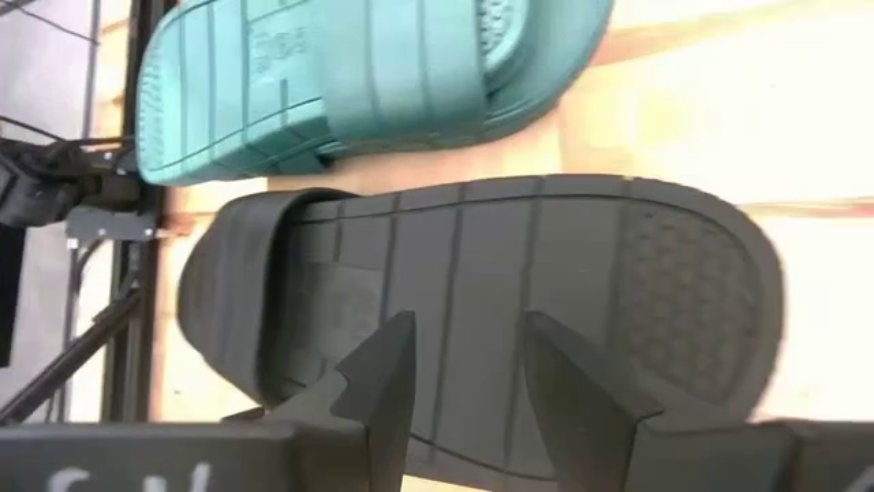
> distance from camera to the black slipper at (477, 286)? (in millimetres) A rough figure will do. Digits only.
161
> Sighting down the gripper, is the black slipper at (477, 286) within 26 mm of that line?
yep
